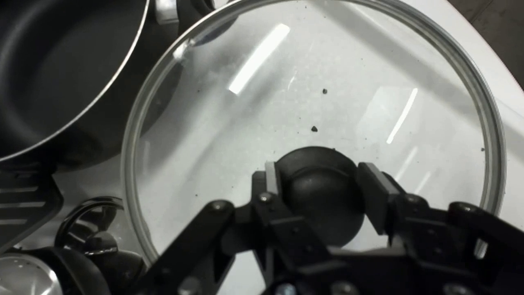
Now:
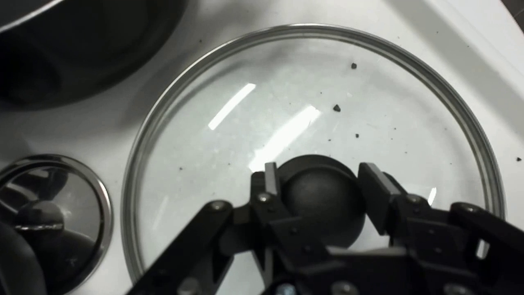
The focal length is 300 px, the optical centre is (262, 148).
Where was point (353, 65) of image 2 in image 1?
[324, 91]
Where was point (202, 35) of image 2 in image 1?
[199, 86]
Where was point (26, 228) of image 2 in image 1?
[92, 253]
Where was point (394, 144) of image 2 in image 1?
[366, 152]
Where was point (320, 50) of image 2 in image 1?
[295, 82]
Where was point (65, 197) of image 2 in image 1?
[115, 227]
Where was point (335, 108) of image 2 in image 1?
[312, 129]
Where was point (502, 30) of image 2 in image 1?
[456, 36]
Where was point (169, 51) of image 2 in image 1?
[177, 103]
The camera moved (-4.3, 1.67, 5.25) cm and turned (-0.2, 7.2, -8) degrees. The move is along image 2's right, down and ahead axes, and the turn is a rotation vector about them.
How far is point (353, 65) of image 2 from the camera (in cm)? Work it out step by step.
Same point in image 1: (324, 91)
Lens distortion: small
Without the rotation = (324, 91) rotated by (0.2, -7.2, 8) degrees = (293, 97)
Parallax in x = 293 - 353 = -60 px
Pixels from centre = 293 - 262 = 31 px
Depth = (focal length * move right - pixels from centre * move ahead) / parallax = (300 * (-4.3) - 31 * 5.25) / (-60) = (-1290 - 162.75) / (-60) = -1452.75 / (-60) = 24.2 cm
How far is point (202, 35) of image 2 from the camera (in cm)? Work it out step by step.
Same point in image 1: (199, 86)
Lens distortion: small
Without the rotation = (199, 86) rotated by (0.2, -7.2, 8) degrees = (168, 72)
Parallax in y = 72 - 35 = 37 px
Pixels from centre = 72 - 148 = -76 px
Depth = (focal length * move down - pixels from centre * move ahead) / parallax = (300 * 1.67 - (-76) * 5.25) / 37 = (501 - (-399)) / 37 = 900 / 37 = 24.3 cm
